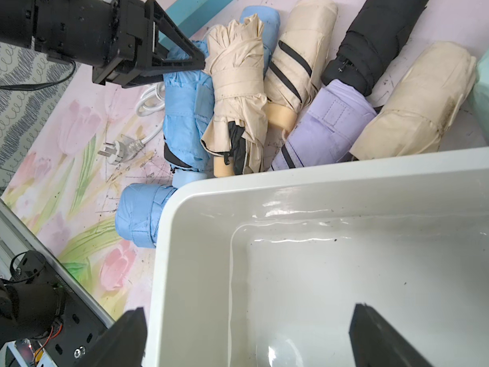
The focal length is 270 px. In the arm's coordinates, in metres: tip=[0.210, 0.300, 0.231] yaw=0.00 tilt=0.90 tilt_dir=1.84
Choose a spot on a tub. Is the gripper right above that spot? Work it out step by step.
Tub: at (362, 177)
Spot straight below the gripper: (310, 300)
Offset right in the picture ≈ 0.052 m
Offset up in the picture ≈ 0.071 m
Picture right, in the arm's axes = (cos(yaw), sin(yaw)) = (cos(0.00), sin(0.00)) = (1.000, 0.000)
Picture up, in the arm's axes = (-sin(yaw), cos(yaw)) = (0.000, 1.000)
Move = offset right · picture right + offset up · picture up = 0.052 · (1.000, 0.000) + 0.071 · (0.000, 1.000) = (0.052, 0.071) m
Target = tip + move = (0.210, 0.300) + (0.052, 0.071) = (0.262, 0.371) m
Length of the move = √(0.052² + 0.071²) = 0.088 m
Lined up (within 0.02 m)? 0.088 ≥ 0.02, so no
